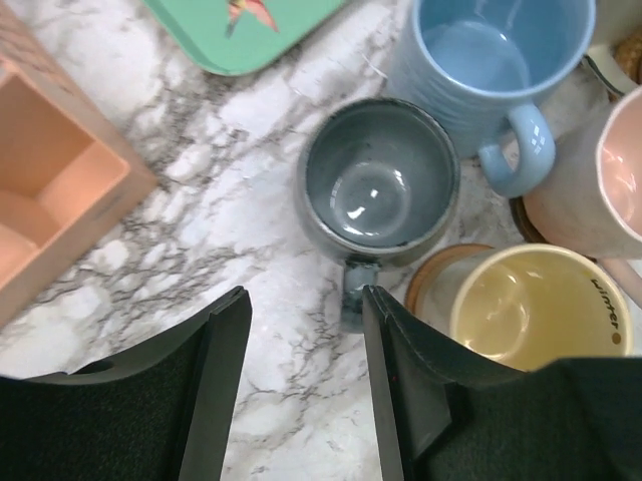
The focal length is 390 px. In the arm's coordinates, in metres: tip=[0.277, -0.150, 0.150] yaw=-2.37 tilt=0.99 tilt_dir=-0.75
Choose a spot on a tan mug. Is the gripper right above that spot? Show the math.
Tan mug: at (532, 305)
Where the gripper would land: (327, 292)
Gap right in the image ≈ 0.132 m
Gap up in the image ≈ -0.008 m
Image right, in the arm's axes = (cos(yaw), sin(yaw)) = (cos(-2.37), sin(-2.37)) = (-0.717, -0.697)
Image up, in the arm's axes = (-sin(yaw), cos(yaw)) = (0.697, -0.717)
Move = gap right · image right + gap up · image up = 0.132 · (-0.717, -0.697) + (-0.008) · (0.697, -0.717) = (-0.100, -0.086) m
New position = tip + move = (0.277, -0.150) + (-0.100, -0.086) = (0.177, -0.236) m
Distance to move = √((-0.100)² + (-0.086)²) = 0.132 m
Lined up (within 0.02 m)? 0.132 ≥ 0.02, so no
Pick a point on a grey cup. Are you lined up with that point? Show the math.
Grey cup: at (377, 175)
Where the gripper would land: (327, 292)
Gap right in the image ≈ 0.036 m
Gap up in the image ≈ 0.079 m
Image right, in the arm's axes = (cos(yaw), sin(yaw)) = (cos(-2.37), sin(-2.37)) = (-0.717, -0.697)
Image up, in the arm's axes = (-sin(yaw), cos(yaw)) = (0.697, -0.717)
Move = gap right · image right + gap up · image up = 0.036 · (-0.717, -0.697) + 0.079 · (0.697, -0.717) = (0.029, -0.082) m
New position = tip + move = (0.277, -0.150) + (0.029, -0.082) = (0.306, -0.232) m
Distance to move = √(0.029² + (-0.082)²) = 0.087 m
Lined up (within 0.02 m)? 0.087 ≥ 0.02, so no
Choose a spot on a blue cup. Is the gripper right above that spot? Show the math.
Blue cup: at (475, 62)
Where the gripper would land: (327, 292)
Gap right in the image ≈ 0.107 m
Gap up in the image ≈ 0.160 m
Image right, in the arm's axes = (cos(yaw), sin(yaw)) = (cos(-2.37), sin(-2.37)) = (-0.717, -0.697)
Image up, in the arm's axes = (-sin(yaw), cos(yaw)) = (0.697, -0.717)
Move = gap right · image right + gap up · image up = 0.107 · (-0.717, -0.697) + 0.160 · (0.697, -0.717) = (0.035, -0.189) m
New position = tip + move = (0.277, -0.150) + (0.035, -0.189) = (0.312, -0.339) m
Distance to move = √(0.035² + (-0.189)²) = 0.192 m
Lined up (within 0.02 m)? 0.192 ≥ 0.02, so no
